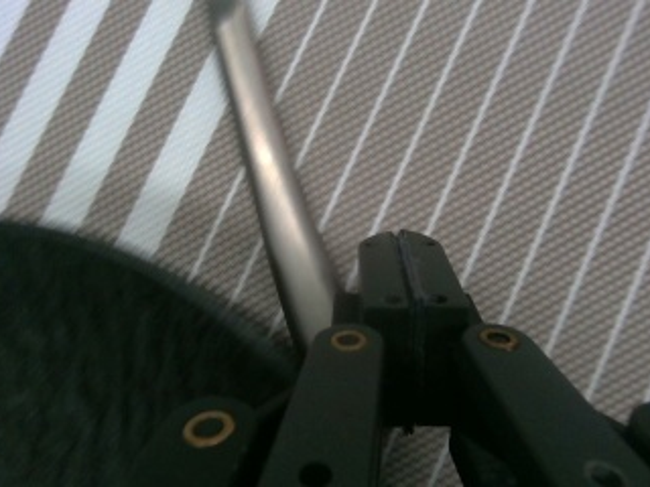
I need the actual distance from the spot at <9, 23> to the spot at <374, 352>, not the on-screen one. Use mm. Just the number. 143
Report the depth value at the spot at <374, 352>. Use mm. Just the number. 68
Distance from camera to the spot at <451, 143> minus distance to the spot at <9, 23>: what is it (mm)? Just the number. -21
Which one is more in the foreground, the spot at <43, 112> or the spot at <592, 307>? spot at <592, 307>
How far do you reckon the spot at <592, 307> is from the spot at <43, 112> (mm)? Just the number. 156
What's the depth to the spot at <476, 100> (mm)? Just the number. 112
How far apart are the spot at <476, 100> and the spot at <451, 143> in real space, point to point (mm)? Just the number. 13
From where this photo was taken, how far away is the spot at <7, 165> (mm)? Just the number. 129
